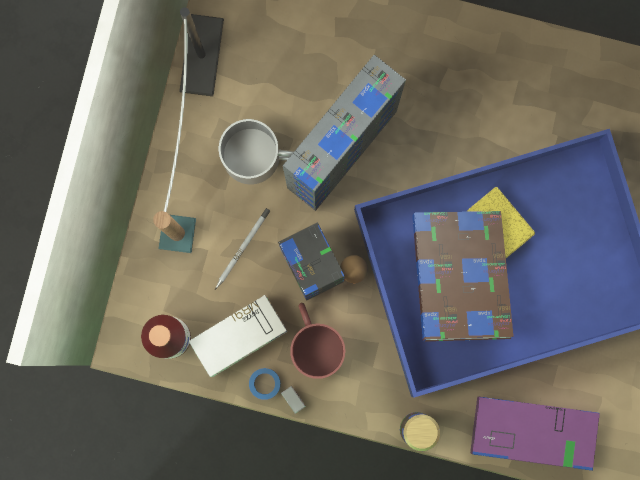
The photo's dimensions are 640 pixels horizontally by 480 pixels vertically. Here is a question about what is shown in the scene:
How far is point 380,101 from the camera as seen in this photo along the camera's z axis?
2331 mm

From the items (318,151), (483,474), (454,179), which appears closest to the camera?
(318,151)

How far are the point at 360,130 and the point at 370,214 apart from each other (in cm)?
31.1

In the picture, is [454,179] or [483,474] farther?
[483,474]

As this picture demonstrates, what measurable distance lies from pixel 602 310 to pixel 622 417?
0.545 feet

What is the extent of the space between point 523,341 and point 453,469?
0.901 metres

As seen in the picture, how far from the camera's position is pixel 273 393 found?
258.3 cm

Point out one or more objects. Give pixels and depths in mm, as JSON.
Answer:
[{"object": "box", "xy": [344, 133], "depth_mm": 2328}]

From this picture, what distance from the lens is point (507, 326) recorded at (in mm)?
2510

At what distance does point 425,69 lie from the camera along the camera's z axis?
2638 mm

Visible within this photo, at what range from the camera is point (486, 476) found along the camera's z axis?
3448 millimetres

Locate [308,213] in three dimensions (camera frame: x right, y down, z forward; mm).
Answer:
(-18, -41, 2622)

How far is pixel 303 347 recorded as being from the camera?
8.539 feet

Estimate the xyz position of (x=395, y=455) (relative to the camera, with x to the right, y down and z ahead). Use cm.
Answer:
(15.3, 43.8, 345.1)

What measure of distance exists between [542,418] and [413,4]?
0.668 m

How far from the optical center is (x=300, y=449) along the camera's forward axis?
345.2 centimetres

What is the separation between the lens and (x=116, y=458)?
3452mm
